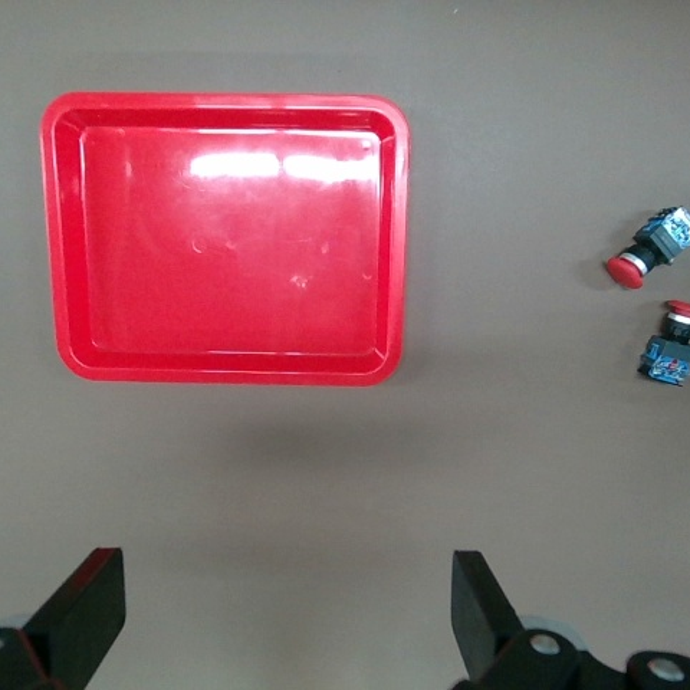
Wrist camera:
What lateral offset separates the red tray seen at (229, 226) from the gripper's fingertips, in millimeters? Tell me briefly. -> 83 mm left, roughly.
Approach-axis distance from fingertips to the red tray seen at (229, 226), please. Answer in millimeters. Tell me briefly. -> Looks like 389 mm.
in gripper-cam coordinates, is the red tray seen at (229, 226) an up move or a down move? Answer in a sentence. -> That's a move up.
